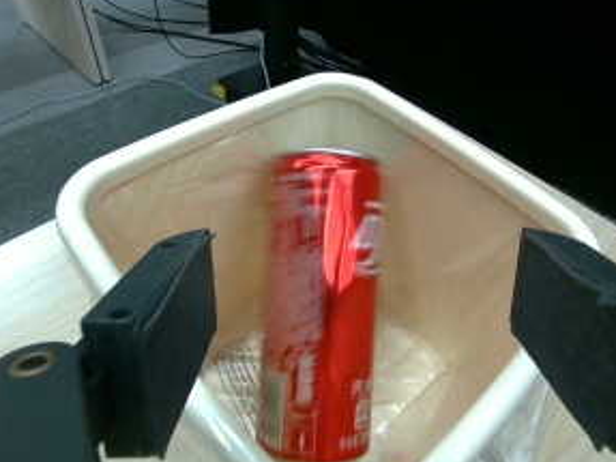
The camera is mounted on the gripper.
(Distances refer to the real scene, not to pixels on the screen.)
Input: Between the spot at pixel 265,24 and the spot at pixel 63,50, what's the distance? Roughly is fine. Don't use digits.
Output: seven hundred thirty-six millimetres
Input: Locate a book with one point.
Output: not visible
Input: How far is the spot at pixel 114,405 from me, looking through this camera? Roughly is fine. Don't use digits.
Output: sixty-nine millimetres
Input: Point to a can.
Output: 320,310
